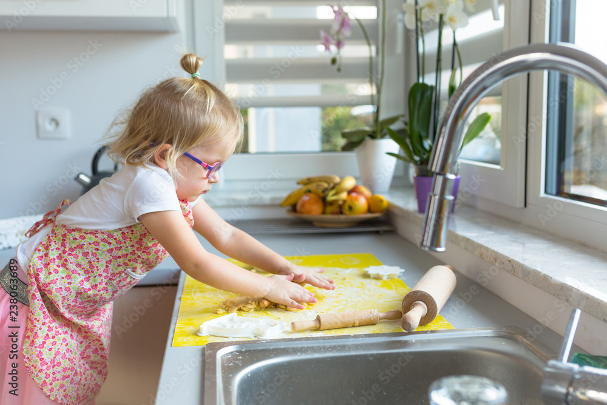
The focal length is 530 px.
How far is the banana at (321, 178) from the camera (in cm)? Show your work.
Edge pixels: (298, 180), (340, 179)
Physical span ≈ 13.0 cm
Span in the image = √((340 − 298)² + (180 − 179)²) = 42 px
Distance from the camera = focal length × physical span ÷ span in the image = 530 × 13.0 ÷ 42 = 164.0 cm
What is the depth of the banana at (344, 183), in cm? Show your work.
Edge pixels: (337, 192), (353, 176)
Physical span ≈ 6.6 cm
Span in the image = √((353 − 337)² + (192 − 176)²) = 23 px
Distance from the camera = focal length × physical span ÷ span in the image = 530 × 6.6 ÷ 23 = 152.1 cm
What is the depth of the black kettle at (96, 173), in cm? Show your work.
Edge pixels: (81, 193), (117, 169)
Physical span ≈ 12.6 cm
Span in the image = √((117 − 81)² + (193 − 169)²) = 43 px
Distance from the camera = focal length × physical span ÷ span in the image = 530 × 12.6 ÷ 43 = 155.3 cm
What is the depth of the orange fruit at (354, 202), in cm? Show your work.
Edge pixels: (341, 206), (368, 206)
Physical span ≈ 7.6 cm
Span in the image = 368 − 341 = 27 px
Distance from the camera = focal length × physical span ÷ span in the image = 530 × 7.6 ÷ 27 = 149.2 cm
